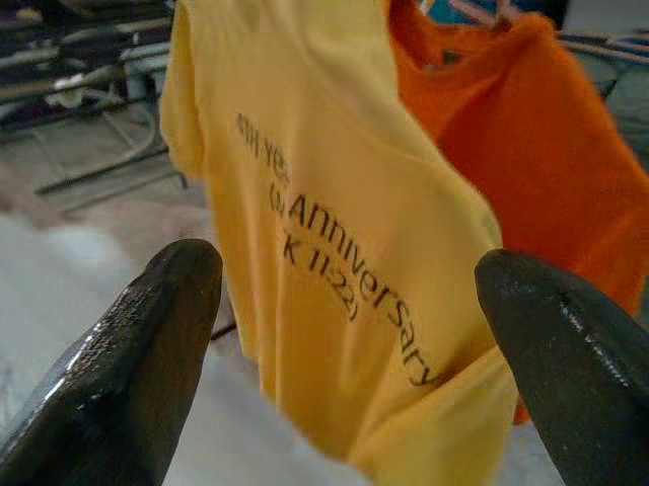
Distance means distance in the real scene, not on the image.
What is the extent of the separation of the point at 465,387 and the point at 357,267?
10.2 cm

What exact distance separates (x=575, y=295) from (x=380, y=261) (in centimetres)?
17.7

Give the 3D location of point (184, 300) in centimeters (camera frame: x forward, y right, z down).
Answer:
(7.6, -2.7, 1.0)

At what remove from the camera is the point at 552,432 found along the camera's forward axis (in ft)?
0.24

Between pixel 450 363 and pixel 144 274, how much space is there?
0.595 ft

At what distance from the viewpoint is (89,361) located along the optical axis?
5.9 cm

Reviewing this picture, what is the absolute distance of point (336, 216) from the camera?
0.904ft

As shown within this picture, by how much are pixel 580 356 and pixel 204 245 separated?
3.10 inches

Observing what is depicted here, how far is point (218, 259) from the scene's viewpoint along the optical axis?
9.7 cm

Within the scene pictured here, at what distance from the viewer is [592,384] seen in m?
0.07

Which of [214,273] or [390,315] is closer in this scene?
[214,273]

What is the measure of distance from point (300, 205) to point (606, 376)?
253 millimetres

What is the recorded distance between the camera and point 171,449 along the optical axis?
0.07 meters

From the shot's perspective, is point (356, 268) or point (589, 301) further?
point (356, 268)

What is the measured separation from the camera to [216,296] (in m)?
0.10

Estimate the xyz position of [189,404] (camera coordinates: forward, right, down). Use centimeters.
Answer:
(7.9, -2.7, 3.1)

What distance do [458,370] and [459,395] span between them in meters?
0.01

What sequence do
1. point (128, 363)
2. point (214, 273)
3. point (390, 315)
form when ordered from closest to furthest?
point (128, 363), point (214, 273), point (390, 315)

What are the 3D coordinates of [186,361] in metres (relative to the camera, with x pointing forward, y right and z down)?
(0.075, -0.026, 0.022)

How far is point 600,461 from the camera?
0.06 m

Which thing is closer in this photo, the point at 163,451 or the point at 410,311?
the point at 163,451

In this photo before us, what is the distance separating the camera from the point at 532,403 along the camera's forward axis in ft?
0.26

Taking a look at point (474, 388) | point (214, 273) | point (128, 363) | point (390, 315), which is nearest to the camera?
point (128, 363)
